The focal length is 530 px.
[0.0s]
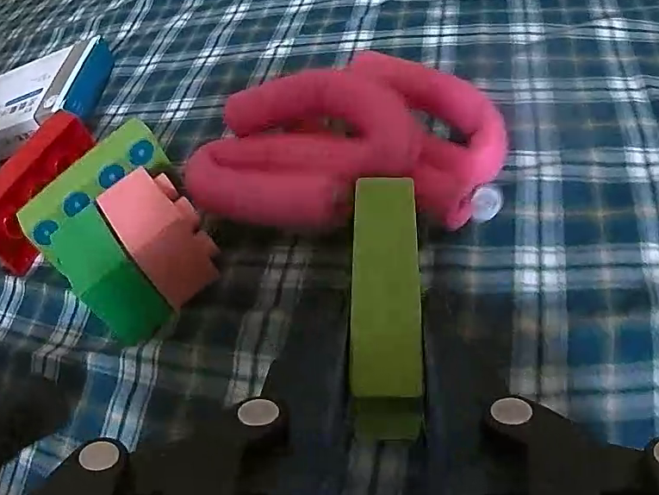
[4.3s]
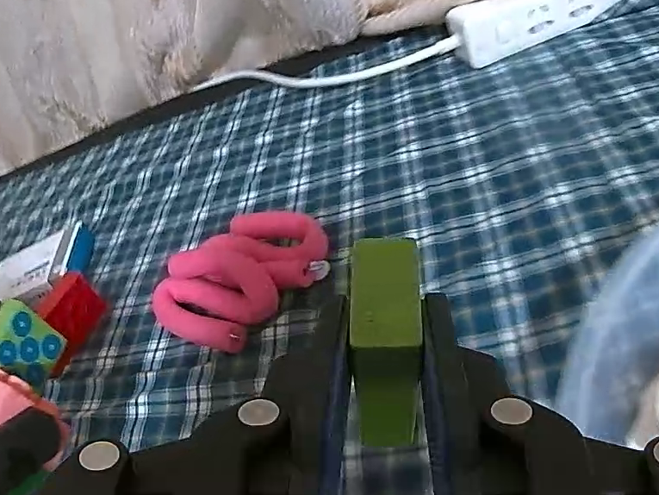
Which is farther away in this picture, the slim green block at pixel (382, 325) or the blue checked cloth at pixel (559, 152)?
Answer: The blue checked cloth
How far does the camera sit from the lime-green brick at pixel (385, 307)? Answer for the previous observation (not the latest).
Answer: 11.0cm
